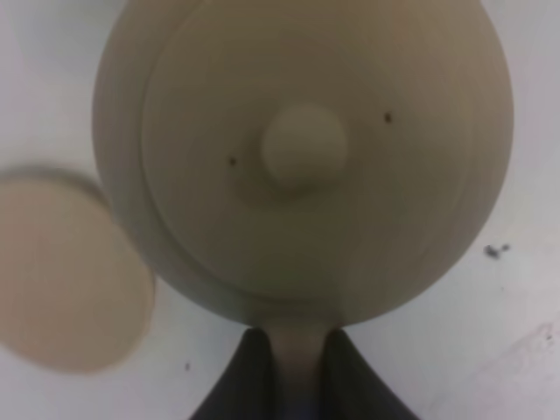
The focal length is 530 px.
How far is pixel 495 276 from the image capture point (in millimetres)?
232

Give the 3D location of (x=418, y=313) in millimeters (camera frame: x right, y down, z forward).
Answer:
(61, 45, 241)

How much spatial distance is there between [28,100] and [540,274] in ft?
0.82

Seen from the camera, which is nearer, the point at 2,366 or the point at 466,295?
the point at 466,295

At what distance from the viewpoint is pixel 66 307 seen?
0.27 metres

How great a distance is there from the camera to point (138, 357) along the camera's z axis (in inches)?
10.95

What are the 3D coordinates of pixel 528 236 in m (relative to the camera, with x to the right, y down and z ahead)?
(0.102, 0.010, 0.224)

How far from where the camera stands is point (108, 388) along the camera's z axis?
292 millimetres

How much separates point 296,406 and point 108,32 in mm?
201

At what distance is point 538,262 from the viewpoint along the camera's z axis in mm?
227

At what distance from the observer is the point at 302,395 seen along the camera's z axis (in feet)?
0.35

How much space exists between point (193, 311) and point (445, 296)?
12.1 centimetres

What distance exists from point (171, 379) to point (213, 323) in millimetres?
44

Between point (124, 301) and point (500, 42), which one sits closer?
point (500, 42)

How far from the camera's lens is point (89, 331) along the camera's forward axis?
270mm

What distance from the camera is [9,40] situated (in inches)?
10.20

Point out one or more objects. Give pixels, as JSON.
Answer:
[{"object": "teapot", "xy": [303, 153]}]
